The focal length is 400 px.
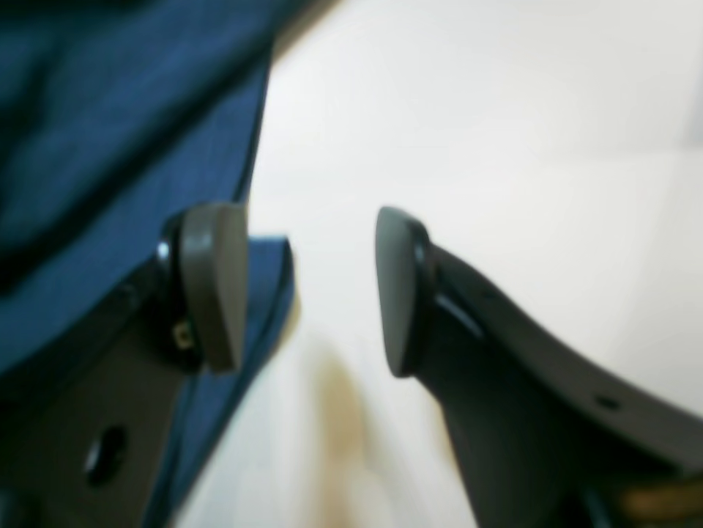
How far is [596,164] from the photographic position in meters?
0.186

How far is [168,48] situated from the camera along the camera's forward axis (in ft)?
0.557

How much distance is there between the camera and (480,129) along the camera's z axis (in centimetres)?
18.0

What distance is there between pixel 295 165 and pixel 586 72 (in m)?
0.136

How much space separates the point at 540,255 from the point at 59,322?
0.688 ft

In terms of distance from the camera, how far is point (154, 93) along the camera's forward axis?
166 millimetres

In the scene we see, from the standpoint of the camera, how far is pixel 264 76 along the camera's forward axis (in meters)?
0.171

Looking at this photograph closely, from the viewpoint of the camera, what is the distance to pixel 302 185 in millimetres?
169

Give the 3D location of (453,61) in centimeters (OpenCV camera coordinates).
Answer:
(4.4, -8.9, 18.1)

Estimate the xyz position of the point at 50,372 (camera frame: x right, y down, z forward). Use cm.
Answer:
(-4.6, 1.7, 5.6)

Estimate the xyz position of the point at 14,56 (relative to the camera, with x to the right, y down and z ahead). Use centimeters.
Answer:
(-15.0, -9.2, 16.2)

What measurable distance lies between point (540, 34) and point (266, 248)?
0.154m

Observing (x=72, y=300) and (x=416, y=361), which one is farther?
(x=72, y=300)

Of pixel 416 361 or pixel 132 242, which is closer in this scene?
pixel 416 361

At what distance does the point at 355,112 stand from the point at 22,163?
14.9 centimetres

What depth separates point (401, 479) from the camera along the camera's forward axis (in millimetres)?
165

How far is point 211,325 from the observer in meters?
0.085

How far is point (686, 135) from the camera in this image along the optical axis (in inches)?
7.59

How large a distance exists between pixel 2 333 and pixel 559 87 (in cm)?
26.7

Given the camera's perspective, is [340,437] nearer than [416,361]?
No

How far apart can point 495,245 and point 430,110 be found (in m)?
0.064
